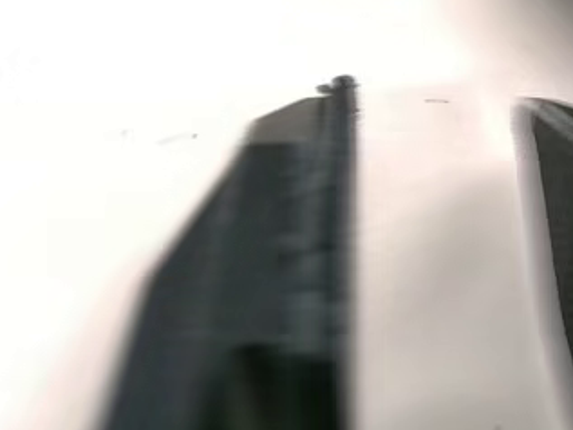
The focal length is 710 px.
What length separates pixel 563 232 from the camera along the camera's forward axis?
77 mm

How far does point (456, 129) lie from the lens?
0.11m

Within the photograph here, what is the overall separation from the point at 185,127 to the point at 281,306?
5.6 cm

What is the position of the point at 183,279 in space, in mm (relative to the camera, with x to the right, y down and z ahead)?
(-9, 5, 64)

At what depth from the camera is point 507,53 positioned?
109 millimetres

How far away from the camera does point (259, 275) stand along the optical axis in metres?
0.06

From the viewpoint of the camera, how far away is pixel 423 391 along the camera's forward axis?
0.09m

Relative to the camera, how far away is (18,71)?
115 millimetres

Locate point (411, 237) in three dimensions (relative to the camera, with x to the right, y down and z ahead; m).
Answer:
(0.018, 0.003, 0.099)

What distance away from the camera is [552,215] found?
8.1 centimetres

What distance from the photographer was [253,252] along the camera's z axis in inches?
2.51

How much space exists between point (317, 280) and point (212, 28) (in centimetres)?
6.6

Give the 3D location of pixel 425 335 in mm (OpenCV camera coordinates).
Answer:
(18, 15, 91)

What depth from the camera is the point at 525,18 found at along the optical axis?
0.363 feet
